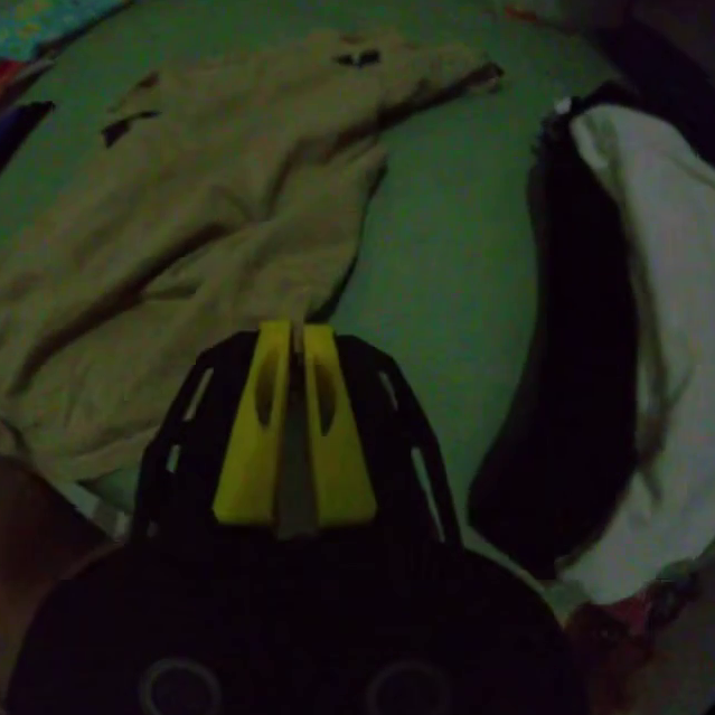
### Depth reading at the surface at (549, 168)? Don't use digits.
nine inches

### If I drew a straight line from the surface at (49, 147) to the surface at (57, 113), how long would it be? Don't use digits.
five inches

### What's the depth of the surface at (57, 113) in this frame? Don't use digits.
eleven inches

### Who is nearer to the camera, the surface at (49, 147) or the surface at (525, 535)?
the surface at (525, 535)

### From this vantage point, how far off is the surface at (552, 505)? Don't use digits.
six inches

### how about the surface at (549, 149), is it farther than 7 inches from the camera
yes

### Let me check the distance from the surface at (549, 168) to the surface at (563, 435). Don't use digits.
nine inches

